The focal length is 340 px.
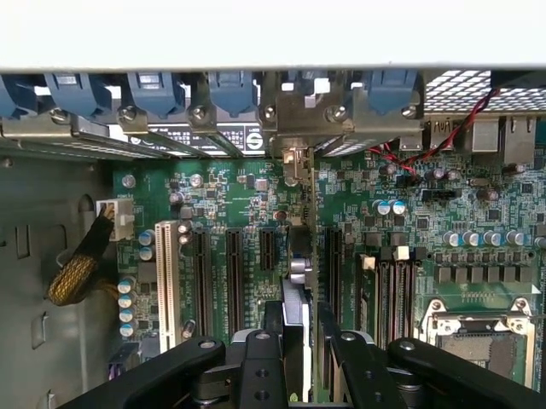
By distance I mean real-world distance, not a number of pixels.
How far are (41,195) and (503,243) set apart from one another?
10.30 inches

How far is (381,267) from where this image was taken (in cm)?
20.1

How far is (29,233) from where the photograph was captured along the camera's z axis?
5.77 inches

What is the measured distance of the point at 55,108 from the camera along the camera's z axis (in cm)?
9.6

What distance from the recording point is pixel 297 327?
0.123m

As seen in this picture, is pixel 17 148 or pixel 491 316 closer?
pixel 17 148

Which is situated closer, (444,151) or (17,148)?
(17,148)

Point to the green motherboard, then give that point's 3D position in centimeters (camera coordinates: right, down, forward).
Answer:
(231, 204), at (-2.5, -0.2, 20.9)

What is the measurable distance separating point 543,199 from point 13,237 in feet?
0.948

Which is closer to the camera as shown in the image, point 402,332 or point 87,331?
point 87,331

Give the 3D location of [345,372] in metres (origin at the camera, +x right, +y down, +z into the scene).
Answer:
(0.019, 0.042, 0.085)

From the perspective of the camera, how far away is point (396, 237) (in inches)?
8.13

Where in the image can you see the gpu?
[296,255]

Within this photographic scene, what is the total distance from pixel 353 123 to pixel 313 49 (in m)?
0.046

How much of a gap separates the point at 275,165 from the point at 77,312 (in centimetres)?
13.9

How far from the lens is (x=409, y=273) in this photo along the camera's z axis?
0.210m

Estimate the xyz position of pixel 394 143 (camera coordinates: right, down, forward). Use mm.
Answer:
(71, -38, 194)

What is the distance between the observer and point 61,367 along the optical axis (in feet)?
0.549

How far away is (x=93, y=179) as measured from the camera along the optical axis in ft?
0.650
